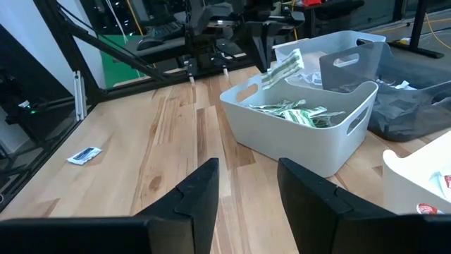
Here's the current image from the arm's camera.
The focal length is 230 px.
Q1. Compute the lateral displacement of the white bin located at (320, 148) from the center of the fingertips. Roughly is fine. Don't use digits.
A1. Right nine centimetres.

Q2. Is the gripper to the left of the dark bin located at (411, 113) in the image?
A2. Yes.

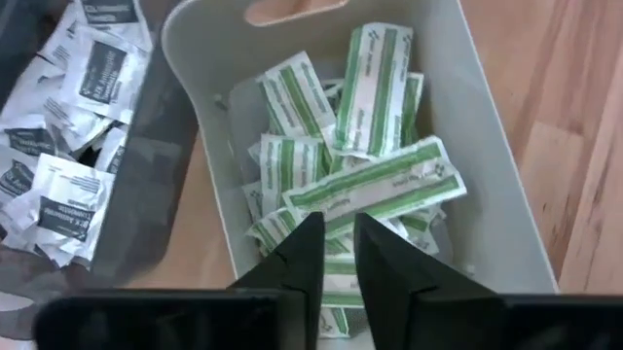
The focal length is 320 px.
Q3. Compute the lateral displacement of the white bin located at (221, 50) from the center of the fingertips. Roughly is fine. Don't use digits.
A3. Left six centimetres.

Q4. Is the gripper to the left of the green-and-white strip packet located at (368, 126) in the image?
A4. Yes.

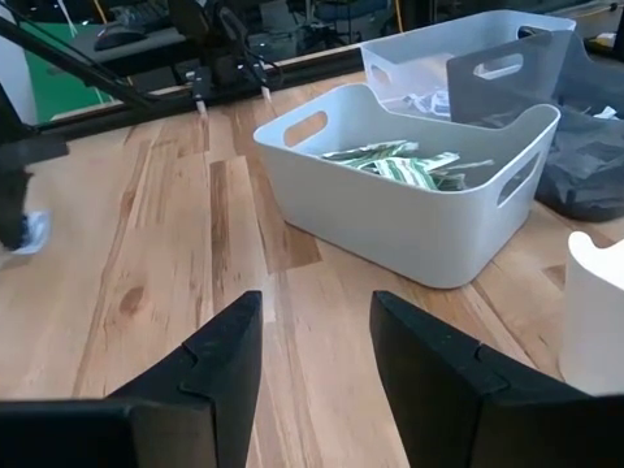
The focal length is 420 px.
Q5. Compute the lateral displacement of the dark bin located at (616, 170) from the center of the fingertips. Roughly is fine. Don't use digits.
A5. Right twenty-three centimetres.

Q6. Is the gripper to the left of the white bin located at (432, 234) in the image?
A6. Yes.

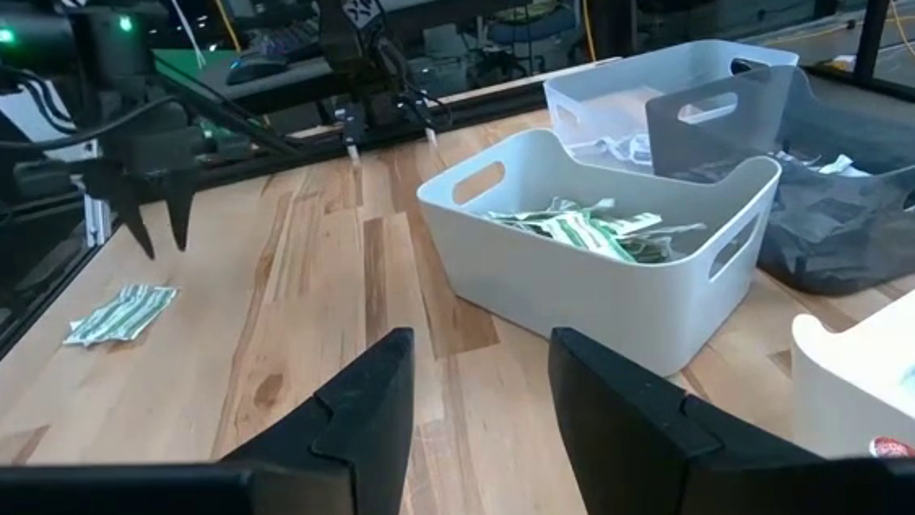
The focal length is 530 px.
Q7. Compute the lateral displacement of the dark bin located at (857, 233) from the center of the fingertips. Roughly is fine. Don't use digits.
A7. Right twenty-four centimetres.

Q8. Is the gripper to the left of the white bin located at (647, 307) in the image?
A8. Yes.

